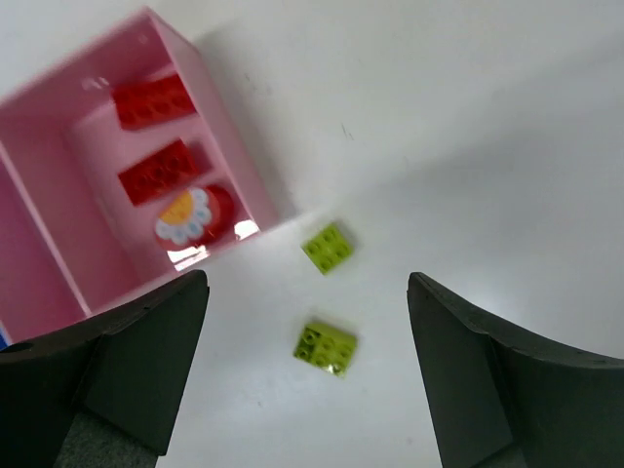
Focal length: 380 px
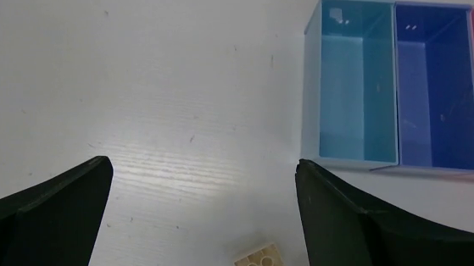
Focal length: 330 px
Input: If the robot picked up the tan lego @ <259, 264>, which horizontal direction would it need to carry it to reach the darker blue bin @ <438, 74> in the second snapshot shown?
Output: right
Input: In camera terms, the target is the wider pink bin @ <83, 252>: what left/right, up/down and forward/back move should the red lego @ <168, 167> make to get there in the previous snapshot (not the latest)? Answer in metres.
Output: 0.063 m to the left, 0.069 m down, 0.012 m back
